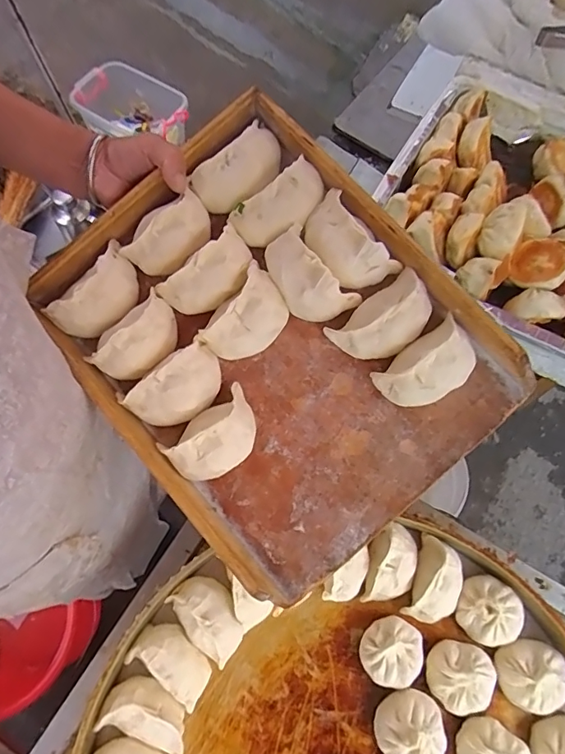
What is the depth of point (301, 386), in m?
0.406
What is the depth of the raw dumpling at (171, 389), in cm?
43.3
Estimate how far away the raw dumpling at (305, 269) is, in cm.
44.1
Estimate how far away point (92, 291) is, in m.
0.426
